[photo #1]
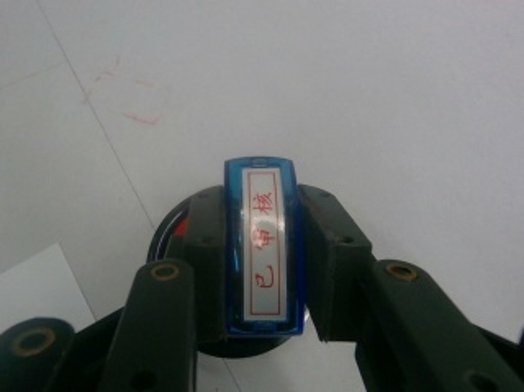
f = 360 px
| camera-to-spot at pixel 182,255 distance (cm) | 7 |
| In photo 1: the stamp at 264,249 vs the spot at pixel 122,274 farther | spot at pixel 122,274 |
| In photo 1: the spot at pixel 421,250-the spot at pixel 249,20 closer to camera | spot at pixel 421,250 |
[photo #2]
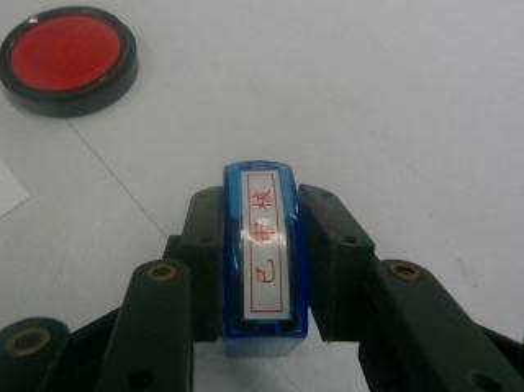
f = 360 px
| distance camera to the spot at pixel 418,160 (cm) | 18 |
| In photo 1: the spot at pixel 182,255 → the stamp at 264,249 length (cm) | 2 |
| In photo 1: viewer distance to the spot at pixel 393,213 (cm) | 17 |
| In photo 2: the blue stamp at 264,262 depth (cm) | 8 |
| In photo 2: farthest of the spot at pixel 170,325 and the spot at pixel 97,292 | spot at pixel 97,292 |
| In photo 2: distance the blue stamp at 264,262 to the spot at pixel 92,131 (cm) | 13 |
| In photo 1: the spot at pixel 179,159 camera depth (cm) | 17 |
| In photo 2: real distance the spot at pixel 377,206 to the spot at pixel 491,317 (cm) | 6 |
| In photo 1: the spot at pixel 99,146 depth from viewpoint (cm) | 17 |
